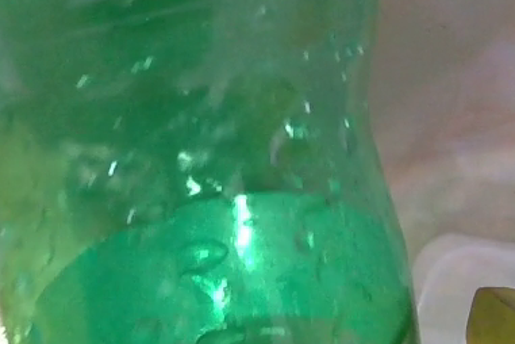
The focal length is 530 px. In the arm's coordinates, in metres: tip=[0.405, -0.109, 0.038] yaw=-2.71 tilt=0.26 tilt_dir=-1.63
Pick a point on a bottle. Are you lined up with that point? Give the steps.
Bottle: at (130, 7)
Where the gripper would land: (214, 253)
Error right in the image ≈ -0.014 m
Error up in the image ≈ 0.055 m
Image right, in the arm's axes = (cos(yaw), sin(yaw)) = (cos(-2.71), sin(-2.71)) = (-0.908, -0.418)
Image up, in the arm's axes = (-sin(yaw), cos(yaw)) = (0.418, -0.908)
Move = error right × image right + error up × image up = -0.014 × (-0.908, -0.418) + 0.055 × (0.418, -0.908) = (0.036, -0.044) m
Goal = tip + move = (0.405, -0.109) + (0.036, -0.044) = (0.441, -0.153) m
Distance to move = √(0.036² + (-0.044)²) = 0.057 m
Lined up (within 0.02 m)? 0.057 ≥ 0.02, so no
